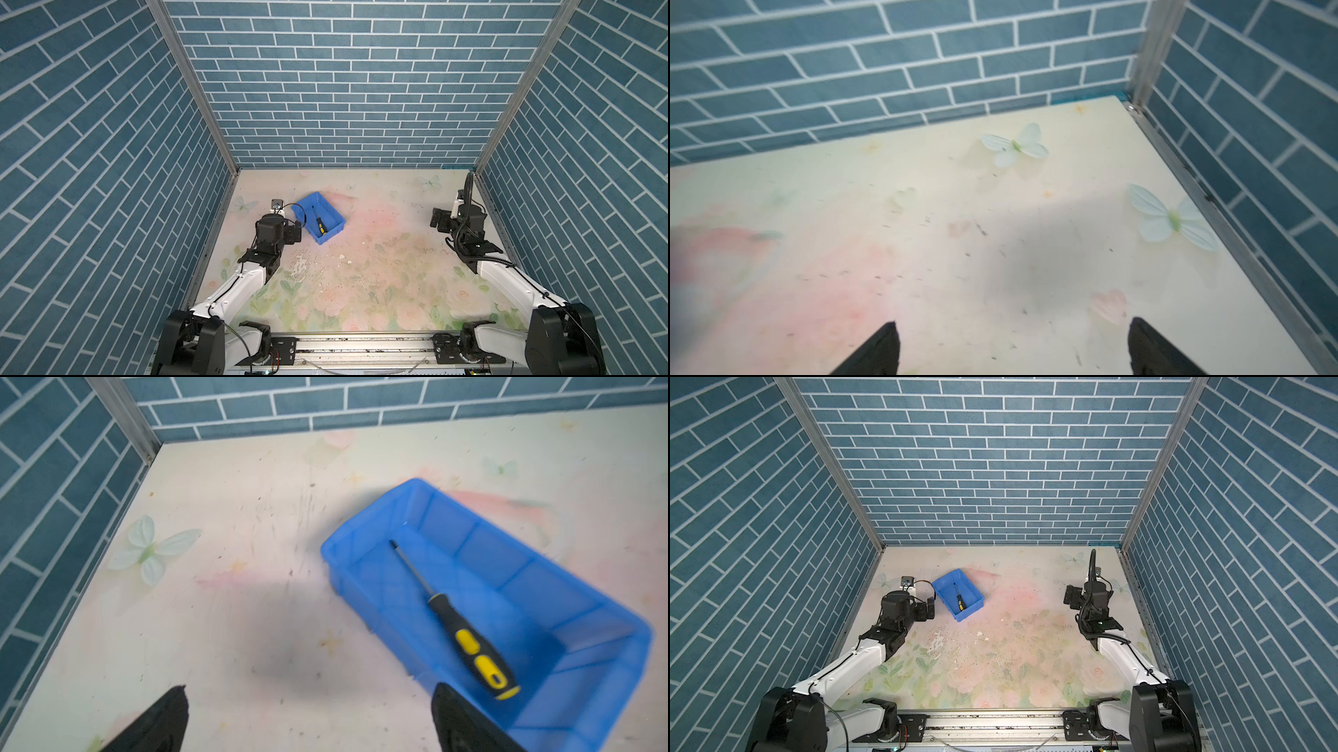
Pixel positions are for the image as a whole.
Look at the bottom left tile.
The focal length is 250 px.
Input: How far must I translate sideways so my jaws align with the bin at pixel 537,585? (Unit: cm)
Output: Right: 20.3 centimetres.
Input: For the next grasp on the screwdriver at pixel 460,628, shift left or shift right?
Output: Right.
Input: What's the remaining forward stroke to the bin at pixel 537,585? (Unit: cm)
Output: About 11.5 centimetres.
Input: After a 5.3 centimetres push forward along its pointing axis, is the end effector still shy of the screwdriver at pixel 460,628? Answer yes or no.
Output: Yes.
